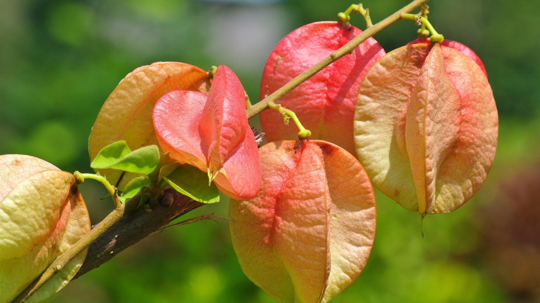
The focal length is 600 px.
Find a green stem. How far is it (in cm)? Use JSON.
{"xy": [103, 182], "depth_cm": 14.7}
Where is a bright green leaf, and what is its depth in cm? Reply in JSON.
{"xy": [127, 158], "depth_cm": 13.6}
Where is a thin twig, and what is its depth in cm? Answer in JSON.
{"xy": [190, 221], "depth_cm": 16.6}
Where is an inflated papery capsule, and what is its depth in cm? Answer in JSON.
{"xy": [427, 126], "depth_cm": 15.8}
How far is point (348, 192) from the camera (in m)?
0.160
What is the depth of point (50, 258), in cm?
14.4
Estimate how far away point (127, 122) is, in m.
0.164
